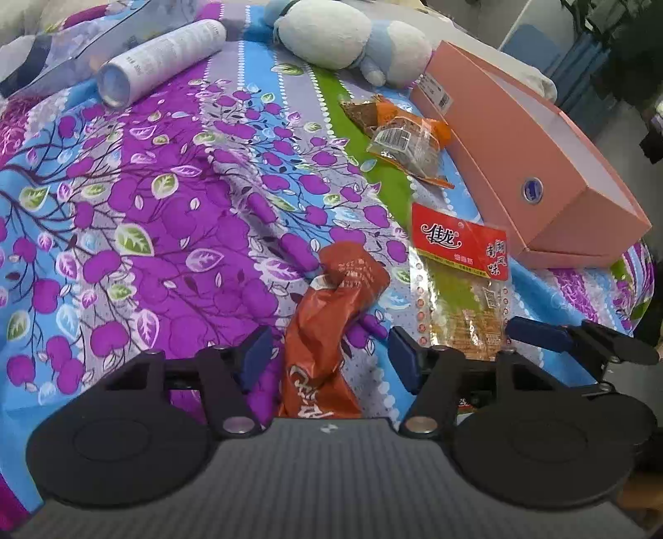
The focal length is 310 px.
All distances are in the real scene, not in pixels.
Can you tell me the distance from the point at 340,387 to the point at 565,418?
107mm

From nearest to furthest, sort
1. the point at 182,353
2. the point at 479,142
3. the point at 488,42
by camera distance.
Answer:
the point at 182,353
the point at 479,142
the point at 488,42

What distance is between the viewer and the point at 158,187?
0.182 m

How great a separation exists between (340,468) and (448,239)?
21.9 cm

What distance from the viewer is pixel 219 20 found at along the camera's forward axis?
13.26 inches

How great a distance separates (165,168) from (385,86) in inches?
14.38

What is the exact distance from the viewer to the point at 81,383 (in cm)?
11.3

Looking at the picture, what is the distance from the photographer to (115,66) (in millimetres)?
199

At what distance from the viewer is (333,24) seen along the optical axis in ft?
1.087

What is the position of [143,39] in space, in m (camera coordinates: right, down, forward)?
(-0.209, -0.249, 0.231)

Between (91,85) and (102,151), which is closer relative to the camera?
(102,151)

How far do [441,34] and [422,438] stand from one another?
0.966m

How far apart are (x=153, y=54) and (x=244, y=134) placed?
0.489 feet

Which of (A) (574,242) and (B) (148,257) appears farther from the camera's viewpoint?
(A) (574,242)

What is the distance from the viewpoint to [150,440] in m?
0.046

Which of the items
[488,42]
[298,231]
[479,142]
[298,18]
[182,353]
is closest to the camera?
[182,353]

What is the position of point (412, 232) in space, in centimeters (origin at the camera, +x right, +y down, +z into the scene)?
(6.4, -2.3, 23.7)

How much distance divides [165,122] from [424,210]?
24.2 centimetres

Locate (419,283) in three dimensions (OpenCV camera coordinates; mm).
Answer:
(63, 16, 215)

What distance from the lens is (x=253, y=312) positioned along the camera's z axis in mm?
167

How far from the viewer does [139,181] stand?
18.1cm

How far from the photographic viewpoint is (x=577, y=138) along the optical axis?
0.426 metres

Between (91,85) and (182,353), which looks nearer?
(182,353)
